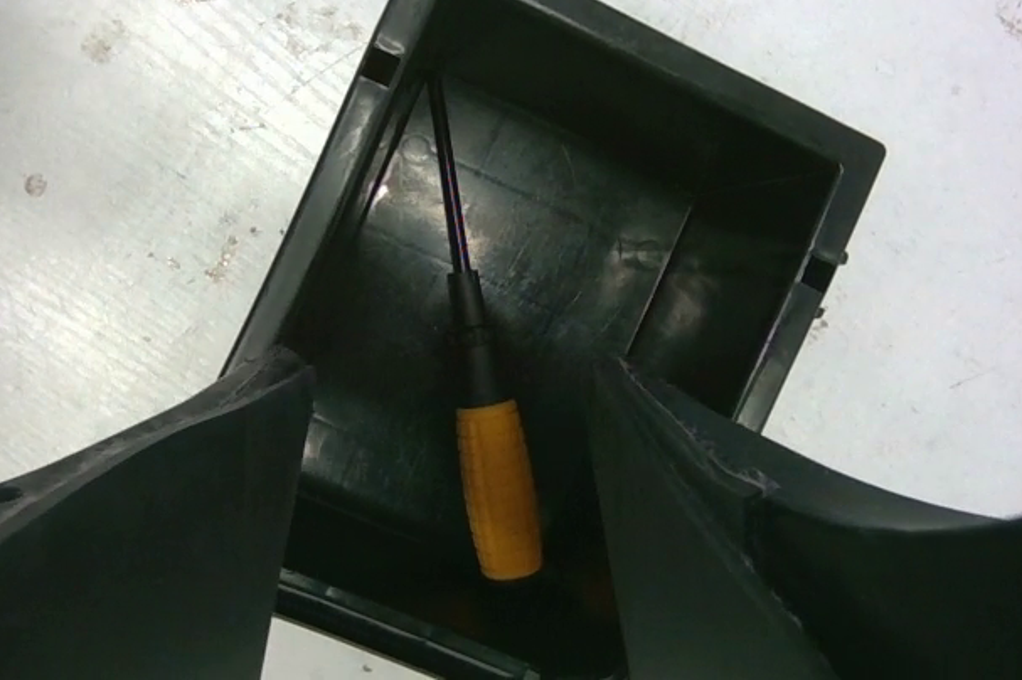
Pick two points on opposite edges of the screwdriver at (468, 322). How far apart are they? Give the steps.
Physical size ≈ 15.1 cm
Edges: (427, 99), (515, 579)
Apparent size = √((515 - 427)² + (579 - 99)²) = 488 px
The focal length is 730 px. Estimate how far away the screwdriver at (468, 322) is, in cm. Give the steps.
Distance from the camera = focal length × physical size / apparent size = 730 × 15.1 / 488 = 22.6 cm
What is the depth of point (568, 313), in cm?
24.1
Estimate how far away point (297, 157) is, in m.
0.23
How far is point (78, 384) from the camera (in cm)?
22.9
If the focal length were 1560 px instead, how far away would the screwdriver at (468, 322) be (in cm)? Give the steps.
Distance from the camera = focal length × physical size / apparent size = 1560 × 15.1 / 488 = 48.3 cm
